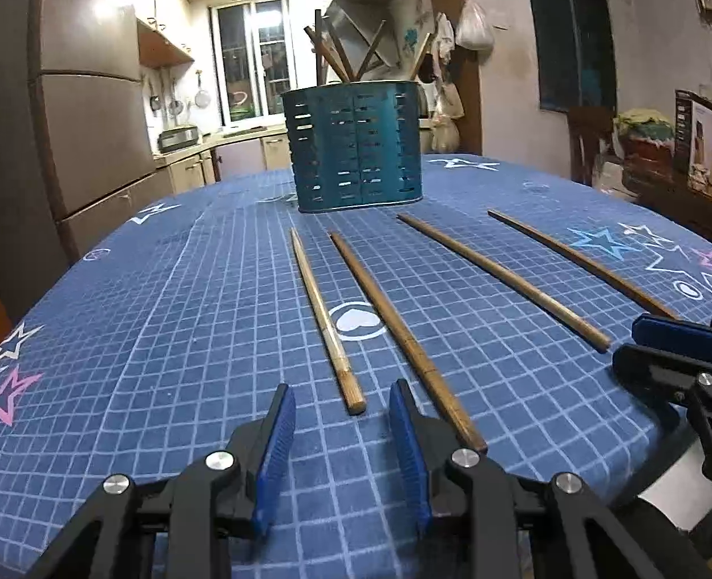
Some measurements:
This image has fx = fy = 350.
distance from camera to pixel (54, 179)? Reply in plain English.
Roughly 51.0 centimetres.
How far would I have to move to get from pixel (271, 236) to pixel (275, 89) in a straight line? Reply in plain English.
Roughly 345.2 centimetres.
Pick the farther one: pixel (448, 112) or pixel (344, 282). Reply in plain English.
It would be pixel (448, 112).
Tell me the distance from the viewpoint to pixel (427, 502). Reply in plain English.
About 6.5 centimetres.
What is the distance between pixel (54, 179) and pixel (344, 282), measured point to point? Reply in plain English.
Just about 73.4 centimetres.
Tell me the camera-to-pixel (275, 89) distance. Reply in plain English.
It's about 305.8 centimetres away.
